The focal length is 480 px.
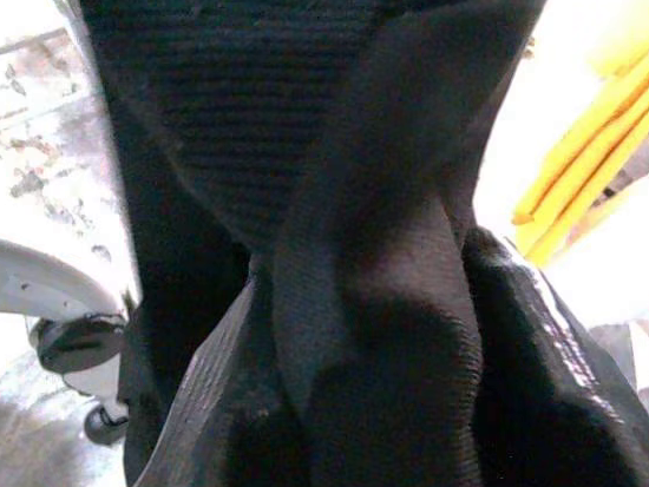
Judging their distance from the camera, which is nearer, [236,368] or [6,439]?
[236,368]

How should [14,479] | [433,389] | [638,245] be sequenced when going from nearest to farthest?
[433,389] → [638,245] → [14,479]

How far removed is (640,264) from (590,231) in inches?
3.96

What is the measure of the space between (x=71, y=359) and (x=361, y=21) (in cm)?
50.8

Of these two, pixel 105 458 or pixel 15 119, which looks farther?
pixel 15 119

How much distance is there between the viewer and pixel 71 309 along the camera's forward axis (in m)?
0.430

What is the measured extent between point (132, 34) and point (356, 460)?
5.9 cm

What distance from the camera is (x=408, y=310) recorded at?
5.3cm

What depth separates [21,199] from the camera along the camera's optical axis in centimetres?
93.5

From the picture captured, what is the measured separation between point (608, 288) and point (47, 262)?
63.9cm

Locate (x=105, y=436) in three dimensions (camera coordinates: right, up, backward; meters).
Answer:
(-0.335, -0.296, -0.749)

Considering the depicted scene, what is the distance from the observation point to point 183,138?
6.1cm

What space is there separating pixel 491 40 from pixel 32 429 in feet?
2.999

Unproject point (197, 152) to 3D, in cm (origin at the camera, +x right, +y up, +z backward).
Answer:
(-1.6, 1.2, -6.1)

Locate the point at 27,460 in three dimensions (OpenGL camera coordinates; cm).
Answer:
(-45.0, -32.9, -74.9)

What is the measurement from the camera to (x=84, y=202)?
0.922 meters

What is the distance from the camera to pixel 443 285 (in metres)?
0.056

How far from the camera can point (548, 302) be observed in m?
0.063

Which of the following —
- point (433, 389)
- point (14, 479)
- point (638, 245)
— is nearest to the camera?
point (433, 389)

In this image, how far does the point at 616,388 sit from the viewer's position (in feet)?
0.185

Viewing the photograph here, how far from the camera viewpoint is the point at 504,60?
59 millimetres

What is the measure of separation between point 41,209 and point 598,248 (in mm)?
944

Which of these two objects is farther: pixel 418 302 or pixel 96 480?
pixel 96 480
